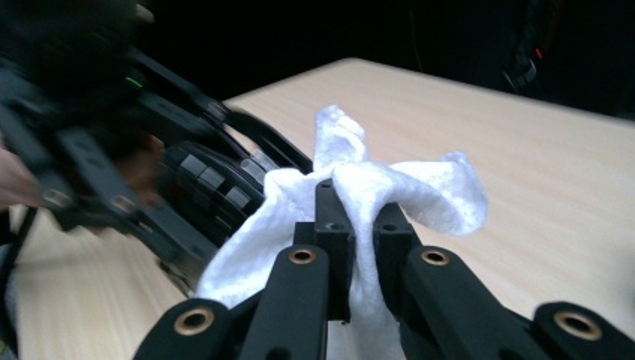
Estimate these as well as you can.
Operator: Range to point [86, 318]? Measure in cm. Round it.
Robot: about 23 cm
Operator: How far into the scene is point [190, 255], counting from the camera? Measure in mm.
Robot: about 122 mm
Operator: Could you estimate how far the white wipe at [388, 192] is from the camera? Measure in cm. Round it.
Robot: about 9 cm
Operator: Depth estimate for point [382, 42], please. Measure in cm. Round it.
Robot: about 144 cm
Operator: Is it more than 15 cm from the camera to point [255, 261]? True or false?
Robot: false
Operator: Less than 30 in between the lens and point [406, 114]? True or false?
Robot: true
